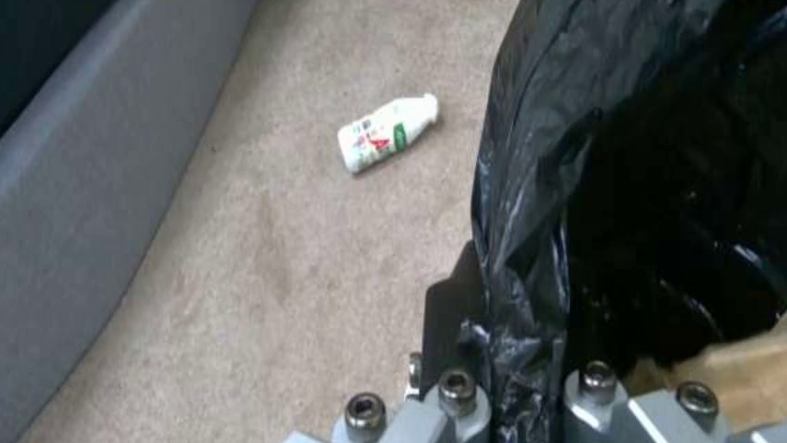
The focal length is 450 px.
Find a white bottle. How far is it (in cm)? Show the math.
Pixel: (383, 132)
Endpoints: (342, 154), (437, 105)
Apparent size = √((437 - 342)² + (154 - 105)²) = 107 px
Physical size ≈ 14.5 cm
Distance = focal length × physical size / apparent size = 450 × 14.5 / 107 = 61.0 cm
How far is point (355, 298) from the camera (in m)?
0.56
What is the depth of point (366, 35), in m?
0.81
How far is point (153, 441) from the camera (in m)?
0.51
